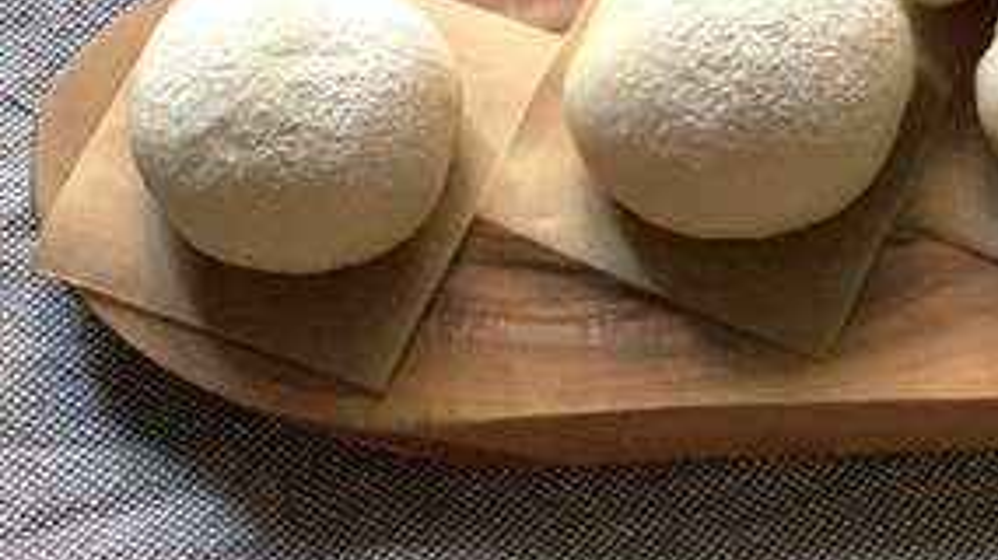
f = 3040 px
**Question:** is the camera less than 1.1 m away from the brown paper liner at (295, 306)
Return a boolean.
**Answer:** True

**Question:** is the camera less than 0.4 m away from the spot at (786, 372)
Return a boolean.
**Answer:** False

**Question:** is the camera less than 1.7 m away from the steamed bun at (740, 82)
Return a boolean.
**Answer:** True

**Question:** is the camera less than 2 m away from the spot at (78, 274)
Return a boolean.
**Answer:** True

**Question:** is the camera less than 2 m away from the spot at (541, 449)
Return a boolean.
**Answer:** True

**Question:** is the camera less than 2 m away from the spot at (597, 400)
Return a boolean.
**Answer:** True

